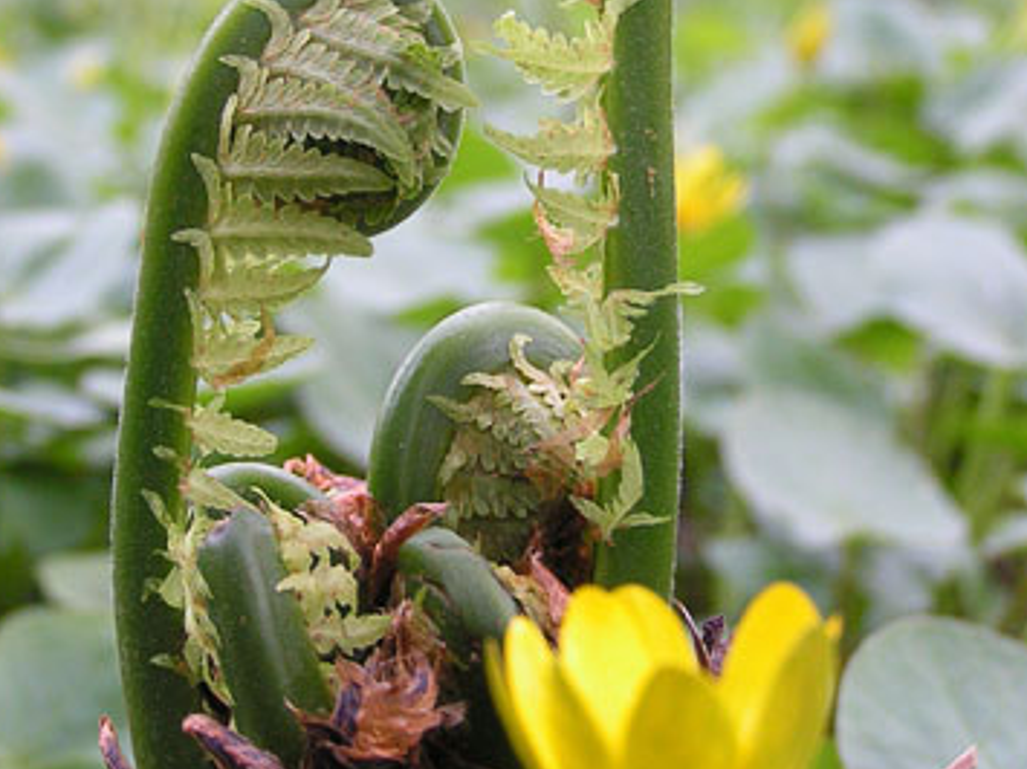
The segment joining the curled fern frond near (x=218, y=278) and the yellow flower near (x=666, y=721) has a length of 7.4 cm.
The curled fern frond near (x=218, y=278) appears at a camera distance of 27.9 cm.
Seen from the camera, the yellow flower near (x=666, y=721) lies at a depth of 23.0 cm.
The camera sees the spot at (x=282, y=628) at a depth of 28.0 cm.
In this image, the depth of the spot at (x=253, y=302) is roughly 27.9 cm.
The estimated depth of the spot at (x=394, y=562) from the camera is 28.9 cm.
